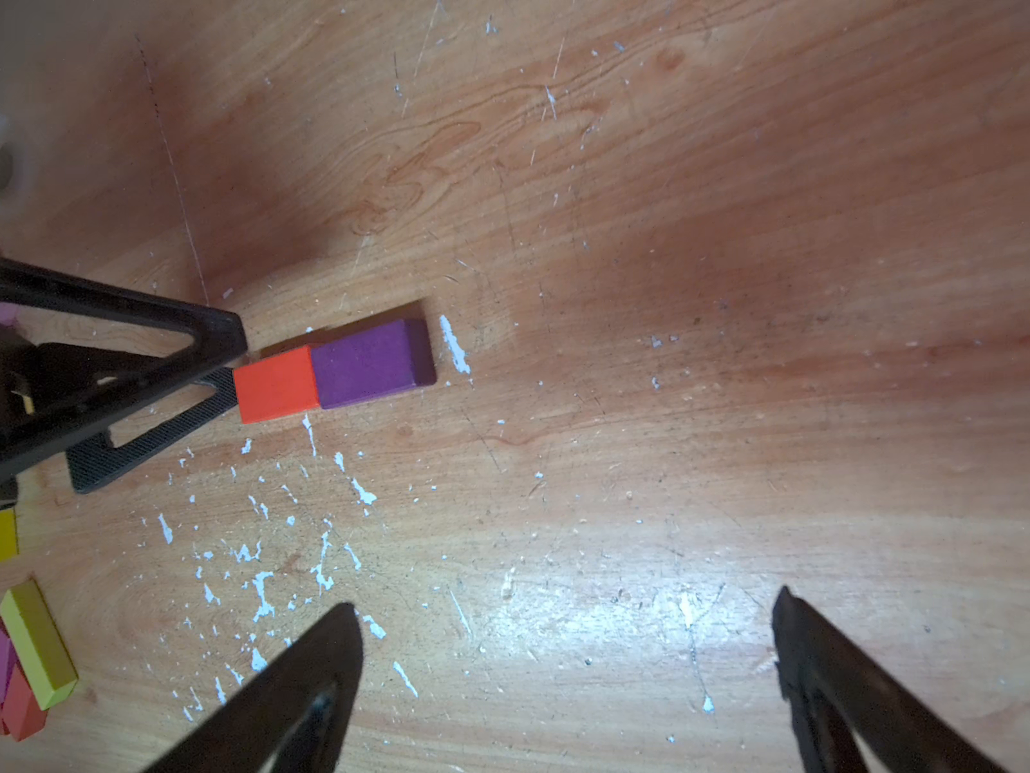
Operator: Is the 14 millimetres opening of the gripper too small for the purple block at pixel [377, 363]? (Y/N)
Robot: Y
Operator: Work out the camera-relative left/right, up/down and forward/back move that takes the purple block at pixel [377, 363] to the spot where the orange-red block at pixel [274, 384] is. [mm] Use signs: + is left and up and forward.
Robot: 64, -9, 25
